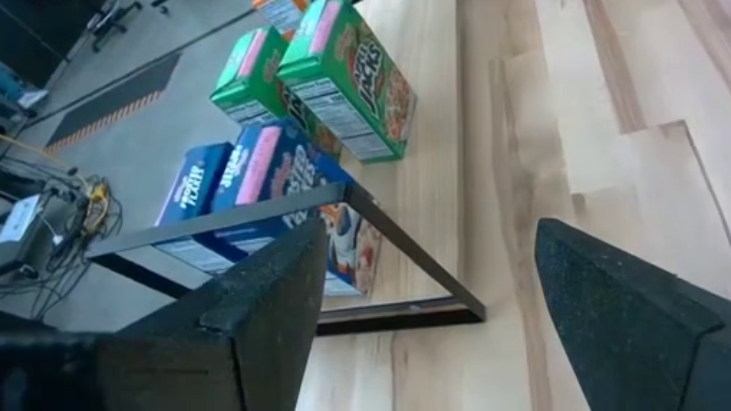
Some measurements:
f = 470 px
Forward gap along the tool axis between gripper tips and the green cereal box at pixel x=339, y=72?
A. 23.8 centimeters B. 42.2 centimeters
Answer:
A. 23.8 centimeters
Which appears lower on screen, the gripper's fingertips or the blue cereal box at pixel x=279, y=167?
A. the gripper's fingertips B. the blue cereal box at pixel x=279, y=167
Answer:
A. the gripper's fingertips
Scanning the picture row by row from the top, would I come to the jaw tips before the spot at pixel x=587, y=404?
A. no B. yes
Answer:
B. yes
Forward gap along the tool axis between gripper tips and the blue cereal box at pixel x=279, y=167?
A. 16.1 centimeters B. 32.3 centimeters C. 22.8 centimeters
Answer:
A. 16.1 centimeters
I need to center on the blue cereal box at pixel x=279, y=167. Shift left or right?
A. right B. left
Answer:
B. left
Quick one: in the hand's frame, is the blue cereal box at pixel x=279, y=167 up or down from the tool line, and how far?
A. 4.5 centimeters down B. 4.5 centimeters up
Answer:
A. 4.5 centimeters down
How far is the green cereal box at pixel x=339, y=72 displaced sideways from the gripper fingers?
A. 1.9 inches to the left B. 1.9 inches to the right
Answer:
A. 1.9 inches to the left
